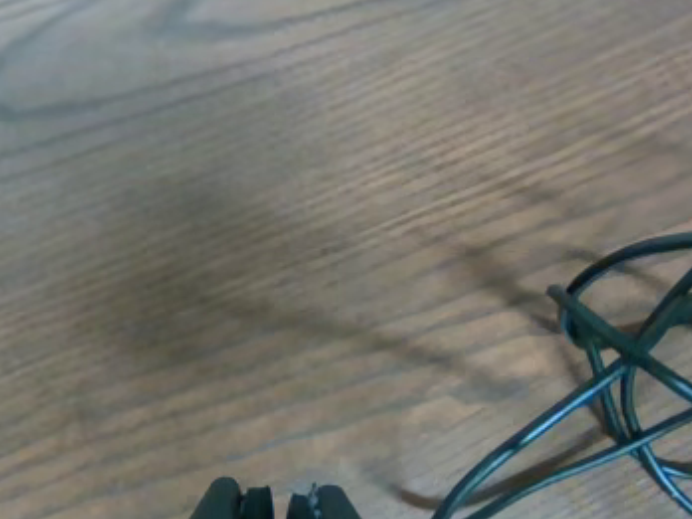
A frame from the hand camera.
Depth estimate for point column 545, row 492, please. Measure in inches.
Roughly 10 in.
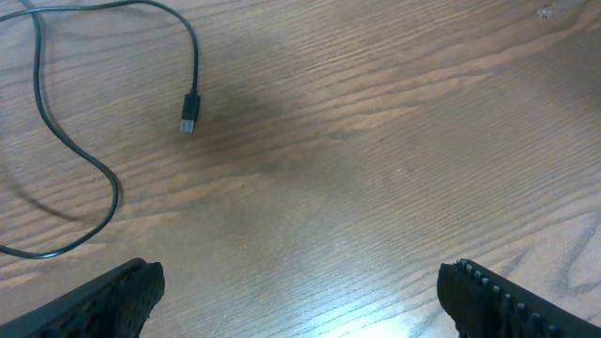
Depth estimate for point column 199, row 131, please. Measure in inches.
Roughly 12 in.
